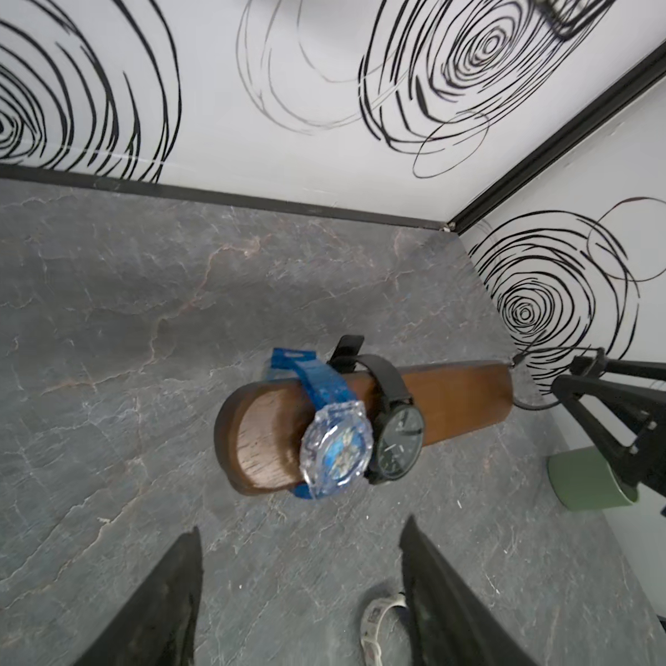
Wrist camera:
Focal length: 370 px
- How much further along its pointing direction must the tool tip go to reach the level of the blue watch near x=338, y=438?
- About 6.6cm
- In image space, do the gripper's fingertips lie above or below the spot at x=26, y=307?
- Below
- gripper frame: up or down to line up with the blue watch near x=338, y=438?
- Down
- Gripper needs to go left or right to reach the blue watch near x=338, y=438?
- Right
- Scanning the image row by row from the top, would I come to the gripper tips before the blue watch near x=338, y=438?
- No
